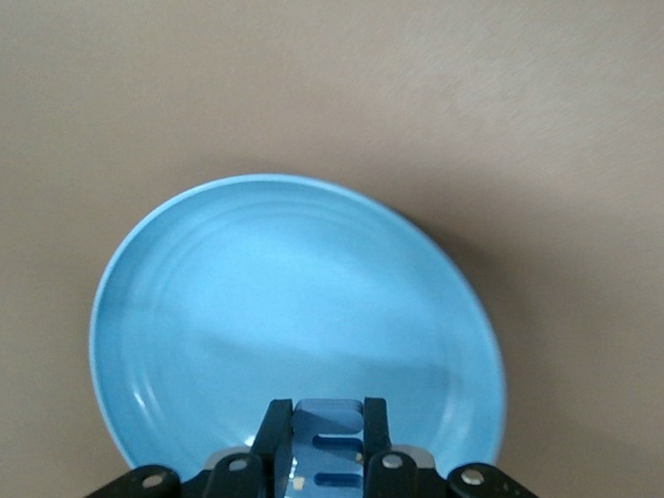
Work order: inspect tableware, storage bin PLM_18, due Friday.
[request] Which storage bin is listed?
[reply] The storage bin listed is PLM_18.
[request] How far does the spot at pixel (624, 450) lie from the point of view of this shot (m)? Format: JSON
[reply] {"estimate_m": 0.21}
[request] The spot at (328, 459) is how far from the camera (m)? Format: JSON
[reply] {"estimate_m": 0.15}
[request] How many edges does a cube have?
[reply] A cube has twelve edges.
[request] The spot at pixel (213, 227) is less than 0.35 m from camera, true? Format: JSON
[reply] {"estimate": true}
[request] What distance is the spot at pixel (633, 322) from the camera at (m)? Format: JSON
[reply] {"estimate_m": 0.20}
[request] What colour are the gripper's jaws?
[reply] Black.
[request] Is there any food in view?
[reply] No, none.
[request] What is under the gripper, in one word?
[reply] Plate
